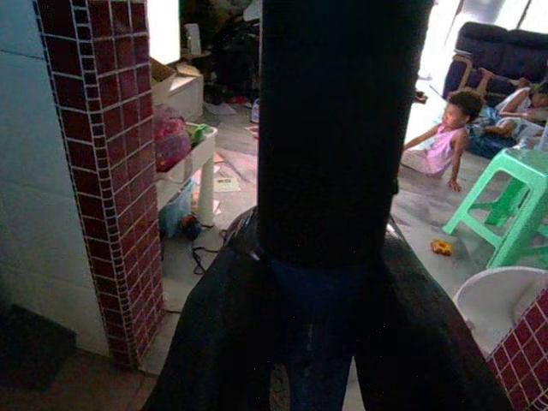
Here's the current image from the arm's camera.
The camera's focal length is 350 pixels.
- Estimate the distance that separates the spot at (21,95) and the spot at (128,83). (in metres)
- Around 0.155 metres
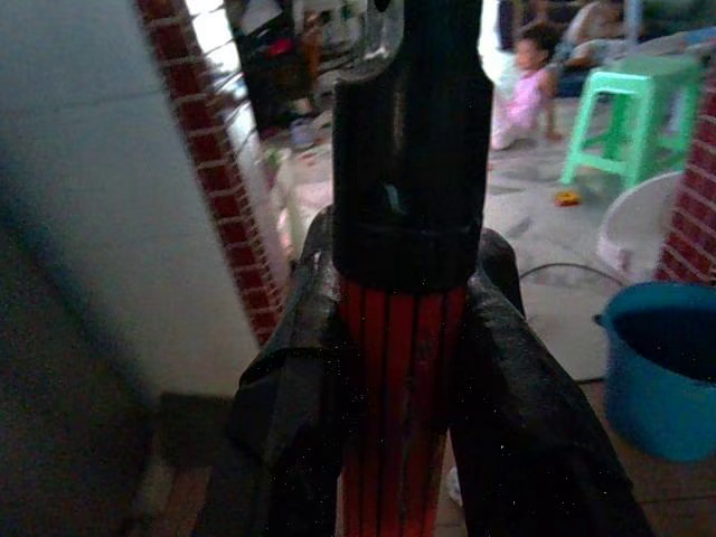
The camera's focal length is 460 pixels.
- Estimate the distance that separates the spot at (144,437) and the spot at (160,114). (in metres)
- Around 0.647 metres
